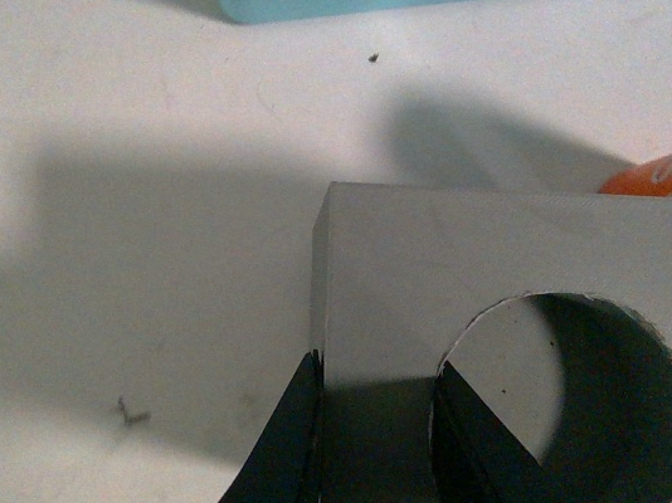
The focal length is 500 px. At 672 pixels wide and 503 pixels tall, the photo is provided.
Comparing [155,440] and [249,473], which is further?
[155,440]

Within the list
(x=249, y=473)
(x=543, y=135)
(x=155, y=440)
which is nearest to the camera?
(x=249, y=473)

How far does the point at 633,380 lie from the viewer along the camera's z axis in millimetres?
106

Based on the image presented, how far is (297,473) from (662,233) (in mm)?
80

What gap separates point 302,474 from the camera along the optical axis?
6.9cm

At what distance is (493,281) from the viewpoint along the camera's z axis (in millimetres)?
92

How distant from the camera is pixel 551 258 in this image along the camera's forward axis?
0.307 feet

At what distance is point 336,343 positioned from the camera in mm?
89

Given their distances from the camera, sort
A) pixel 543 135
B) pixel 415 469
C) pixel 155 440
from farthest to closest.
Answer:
pixel 543 135 > pixel 155 440 > pixel 415 469

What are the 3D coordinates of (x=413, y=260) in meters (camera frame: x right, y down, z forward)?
(0.014, 0.002, 0.091)

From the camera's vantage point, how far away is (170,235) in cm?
18.1

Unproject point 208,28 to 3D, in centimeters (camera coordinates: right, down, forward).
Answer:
(-4.9, -8.5, 19.0)

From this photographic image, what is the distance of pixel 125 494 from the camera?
0.169m

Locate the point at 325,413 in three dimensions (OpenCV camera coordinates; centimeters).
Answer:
(-0.2, 2.8, 8.8)

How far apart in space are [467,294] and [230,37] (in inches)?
5.83

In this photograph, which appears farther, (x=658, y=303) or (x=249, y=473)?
(x=658, y=303)

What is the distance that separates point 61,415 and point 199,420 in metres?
0.048

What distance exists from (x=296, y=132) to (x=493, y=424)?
5.42 inches

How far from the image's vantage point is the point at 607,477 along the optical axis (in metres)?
0.106

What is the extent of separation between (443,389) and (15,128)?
176 millimetres

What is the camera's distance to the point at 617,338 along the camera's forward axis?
105 millimetres

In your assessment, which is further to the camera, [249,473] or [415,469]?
[415,469]

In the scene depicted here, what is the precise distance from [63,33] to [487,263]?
17.9 centimetres
